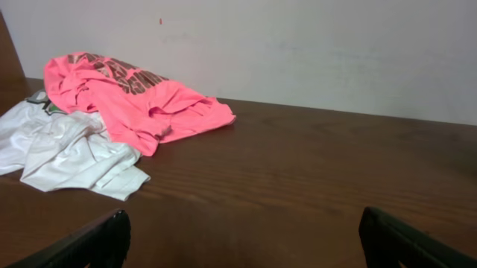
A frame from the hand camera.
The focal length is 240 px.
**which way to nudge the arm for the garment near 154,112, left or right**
Left

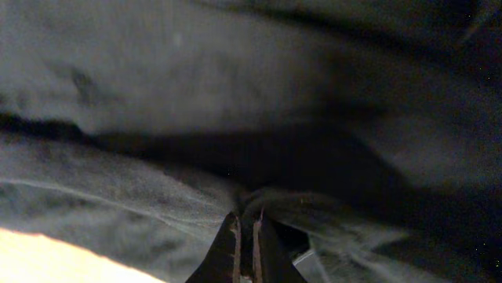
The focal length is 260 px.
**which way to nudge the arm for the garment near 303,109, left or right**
Right

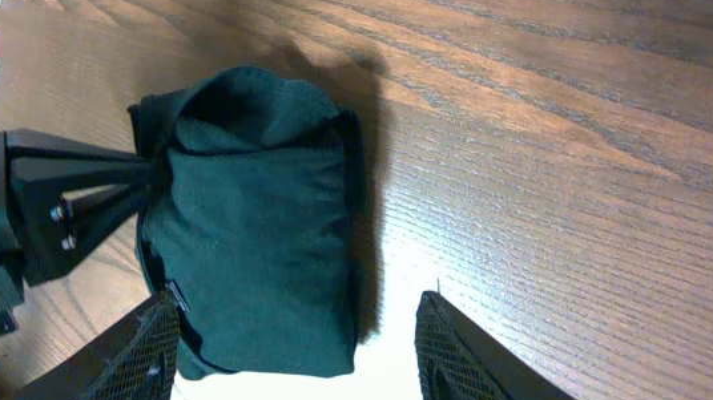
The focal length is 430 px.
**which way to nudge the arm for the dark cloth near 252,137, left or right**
Left

